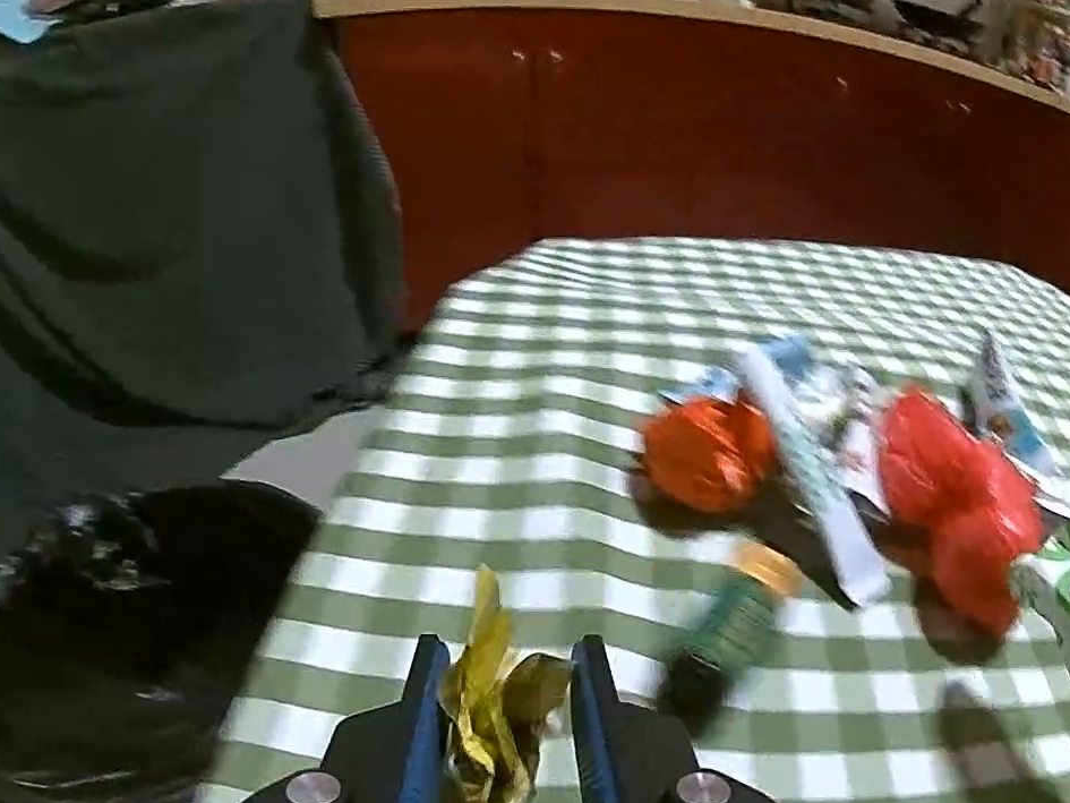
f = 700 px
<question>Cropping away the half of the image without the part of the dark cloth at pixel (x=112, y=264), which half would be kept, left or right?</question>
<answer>left</answer>
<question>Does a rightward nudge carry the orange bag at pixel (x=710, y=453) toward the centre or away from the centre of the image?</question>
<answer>away from the centre</answer>
